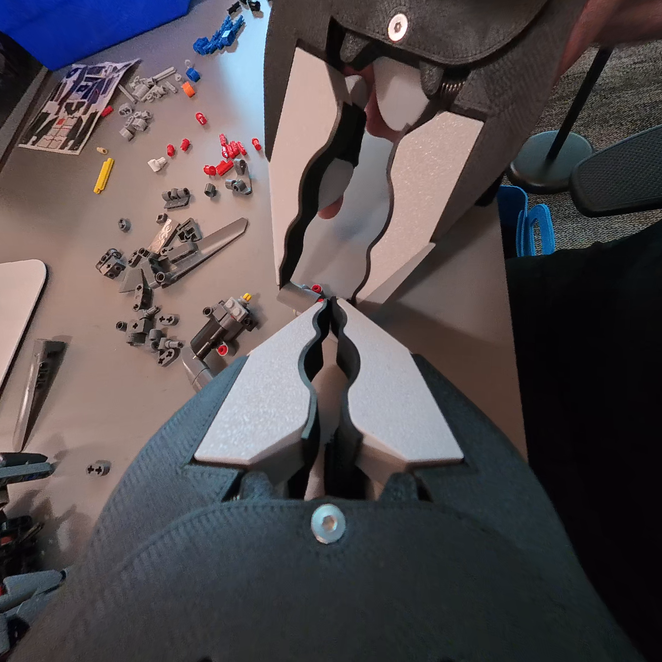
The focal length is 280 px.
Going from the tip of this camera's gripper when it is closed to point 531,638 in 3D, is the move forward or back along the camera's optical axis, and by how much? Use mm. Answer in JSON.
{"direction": "back", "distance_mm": 114}

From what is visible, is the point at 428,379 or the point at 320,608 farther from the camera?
the point at 428,379

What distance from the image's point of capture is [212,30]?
1.052 feet

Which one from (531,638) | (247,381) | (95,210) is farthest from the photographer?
(95,210)

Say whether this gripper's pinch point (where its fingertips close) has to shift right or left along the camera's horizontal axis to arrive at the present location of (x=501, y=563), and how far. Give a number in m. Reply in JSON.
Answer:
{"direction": "right", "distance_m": 0.027}

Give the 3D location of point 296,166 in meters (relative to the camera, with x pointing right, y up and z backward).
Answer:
(-0.015, 0.071, -0.119)

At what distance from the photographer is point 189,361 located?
171 millimetres

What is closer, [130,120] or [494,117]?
[494,117]

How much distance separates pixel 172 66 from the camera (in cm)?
32.2

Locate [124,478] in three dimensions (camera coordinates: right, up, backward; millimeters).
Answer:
(-45, -32, -60)

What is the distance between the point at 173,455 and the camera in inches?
2.53

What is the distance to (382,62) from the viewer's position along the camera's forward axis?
0.345 feet

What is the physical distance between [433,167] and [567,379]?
15.8 centimetres

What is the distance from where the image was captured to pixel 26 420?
21.1 cm

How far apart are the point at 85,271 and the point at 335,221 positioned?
0.237 m

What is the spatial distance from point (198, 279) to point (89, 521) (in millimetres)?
171

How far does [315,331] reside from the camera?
0.107 m

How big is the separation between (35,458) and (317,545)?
253 millimetres

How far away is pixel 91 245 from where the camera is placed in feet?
0.865

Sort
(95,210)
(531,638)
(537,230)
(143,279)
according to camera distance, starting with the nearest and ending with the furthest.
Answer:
1. (531,638)
2. (143,279)
3. (95,210)
4. (537,230)

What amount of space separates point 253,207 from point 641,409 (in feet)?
0.860

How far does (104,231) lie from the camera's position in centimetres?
26.4

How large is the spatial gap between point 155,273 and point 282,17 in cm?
17.7

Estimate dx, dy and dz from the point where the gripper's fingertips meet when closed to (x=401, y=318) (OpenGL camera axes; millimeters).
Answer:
(40, -8, -5)

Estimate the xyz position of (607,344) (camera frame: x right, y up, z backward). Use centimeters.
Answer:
(15.7, -0.8, -15.8)

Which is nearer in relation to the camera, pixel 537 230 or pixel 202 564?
pixel 202 564

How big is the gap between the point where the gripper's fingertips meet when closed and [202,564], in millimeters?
121
